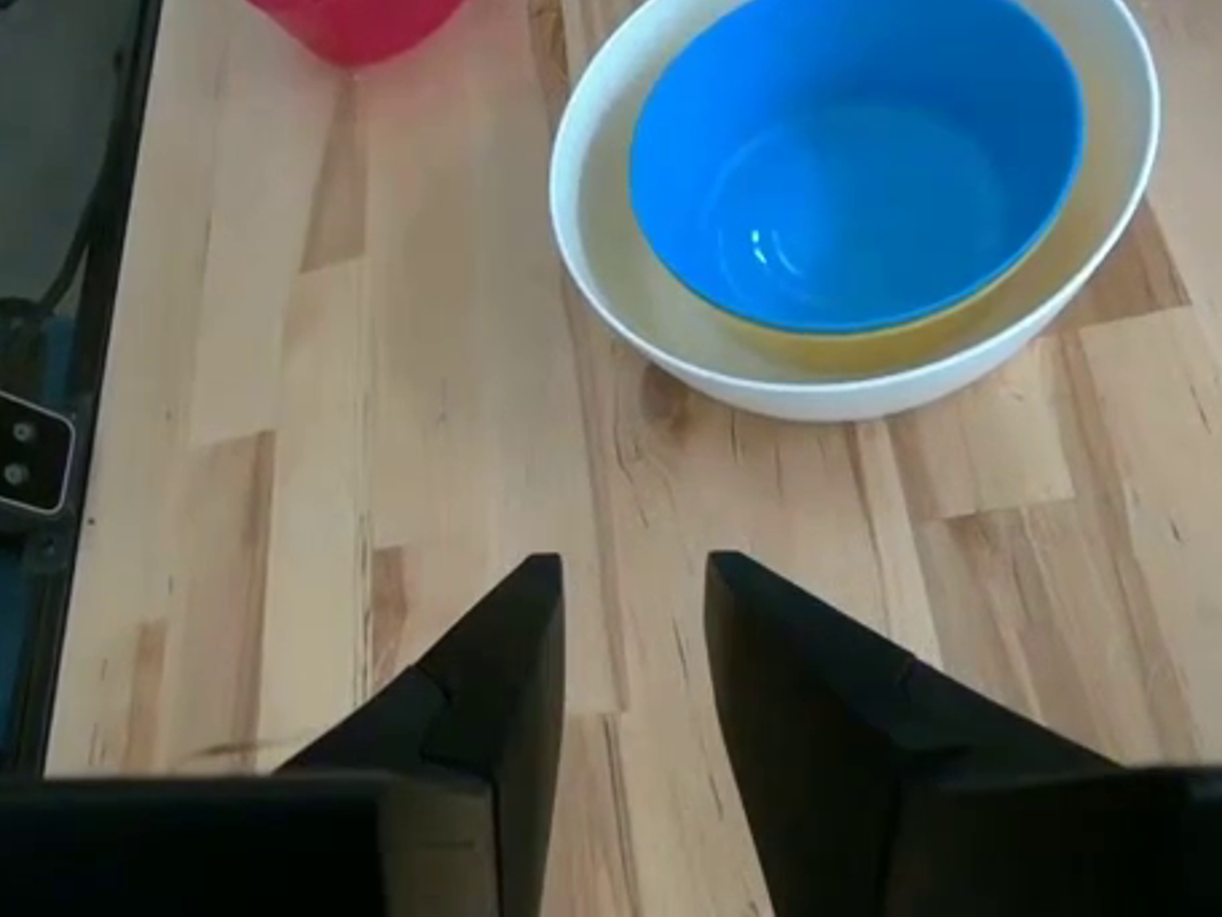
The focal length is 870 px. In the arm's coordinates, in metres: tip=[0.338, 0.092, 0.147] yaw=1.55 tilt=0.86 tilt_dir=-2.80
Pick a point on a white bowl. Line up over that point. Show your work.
White bowl: pixel (657, 315)
Spot straight below the gripper: (814, 726)
Gap right in the picture ≈ -0.024 m
Gap up in the picture ≈ 0.106 m
Picture right, in the arm's axes = (cos(yaw), sin(yaw)) = (cos(1.55), sin(1.55)) = (0.021, 1.000)
Picture up, in the arm's axes = (-sin(yaw), cos(yaw)) = (-1.000, 0.021)
Move = gap right × picture right + gap up × picture up = -0.024 × (0.021, 1.000) + 0.106 × (-1.000, 0.021) = (-0.107, -0.022) m
Goal = tip + move = (0.338, 0.092) + (-0.107, -0.022) = (0.231, 0.070) m
Length of the move = √((-0.107)² + (-0.022)²) = 0.109 m
Lined up to begin with (within 0.02 m)? 0.109 ≥ 0.02, so no
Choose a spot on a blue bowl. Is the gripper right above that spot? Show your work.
Blue bowl: pixel (858, 143)
Spot straight below the gripper: (814, 726)
Gap right in the picture ≈ 0.037 m
Gap up in the picture ≈ 0.174 m
Picture right, in the arm's axes = (cos(yaw), sin(yaw)) = (cos(1.55), sin(1.55)) = (0.021, 1.000)
Picture up, in the arm's axes = (-sin(yaw), cos(yaw)) = (-1.000, 0.021)
Move = gap right × picture right + gap up × picture up = 0.037 × (0.021, 1.000) + 0.174 × (-1.000, 0.021) = (-0.173, 0.041) m
Goal = tip + move = (0.338, 0.092) + (-0.173, 0.041) = (0.165, 0.133) m
Length of the move = √((-0.173)² + 0.041²) = 0.178 m
Lined up (within 0.02 m)? 0.178 ≥ 0.02, so no
